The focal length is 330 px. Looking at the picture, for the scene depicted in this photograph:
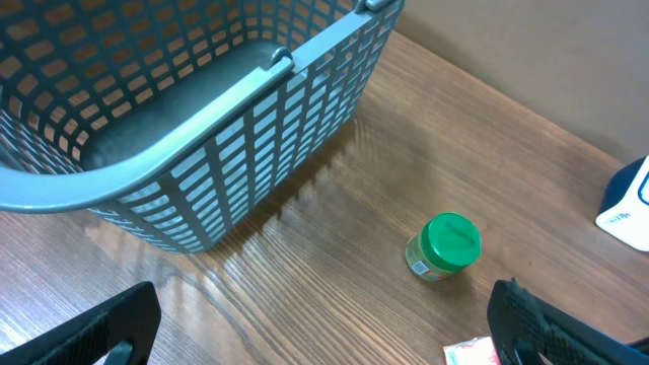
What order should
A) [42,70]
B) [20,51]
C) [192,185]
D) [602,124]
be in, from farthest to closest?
[602,124]
[42,70]
[20,51]
[192,185]

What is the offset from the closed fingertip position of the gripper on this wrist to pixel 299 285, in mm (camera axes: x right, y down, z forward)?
(-32, 96, 321)

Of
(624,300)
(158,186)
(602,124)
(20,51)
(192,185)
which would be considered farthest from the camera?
(602,124)

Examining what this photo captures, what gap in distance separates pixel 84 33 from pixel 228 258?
312mm

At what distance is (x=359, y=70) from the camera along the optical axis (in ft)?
1.217

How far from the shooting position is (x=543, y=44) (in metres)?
0.549

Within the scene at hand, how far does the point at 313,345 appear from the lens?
0.386 meters

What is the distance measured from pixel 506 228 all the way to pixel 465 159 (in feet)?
0.417

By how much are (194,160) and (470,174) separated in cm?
45.1

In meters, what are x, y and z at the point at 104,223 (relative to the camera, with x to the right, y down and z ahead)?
(-0.285, 0.052, 0.422)

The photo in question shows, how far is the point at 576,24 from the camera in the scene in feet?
1.652

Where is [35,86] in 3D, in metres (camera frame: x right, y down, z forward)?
(-0.322, -0.107, 0.362)

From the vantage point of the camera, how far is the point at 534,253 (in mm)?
479

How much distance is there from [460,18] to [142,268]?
65.7 cm

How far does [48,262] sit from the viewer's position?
0.392 meters

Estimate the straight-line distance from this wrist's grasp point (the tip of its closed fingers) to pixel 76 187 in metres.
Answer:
0.136

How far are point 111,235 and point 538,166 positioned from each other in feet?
2.176

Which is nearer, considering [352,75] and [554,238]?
[352,75]

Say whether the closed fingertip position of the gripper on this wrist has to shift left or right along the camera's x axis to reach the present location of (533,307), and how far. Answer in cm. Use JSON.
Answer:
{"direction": "right", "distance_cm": 4.9}

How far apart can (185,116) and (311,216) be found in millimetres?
246

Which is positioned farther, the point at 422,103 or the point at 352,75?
the point at 422,103

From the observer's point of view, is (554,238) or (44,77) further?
(554,238)

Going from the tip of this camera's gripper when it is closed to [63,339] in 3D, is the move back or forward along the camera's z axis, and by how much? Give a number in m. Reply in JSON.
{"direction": "back", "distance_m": 0.032}

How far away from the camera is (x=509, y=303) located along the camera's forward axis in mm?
84

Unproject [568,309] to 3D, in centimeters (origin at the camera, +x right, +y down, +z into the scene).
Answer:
(33.1, 17.3, 44.4)

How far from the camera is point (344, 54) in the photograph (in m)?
0.303

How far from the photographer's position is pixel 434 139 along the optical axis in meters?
0.561
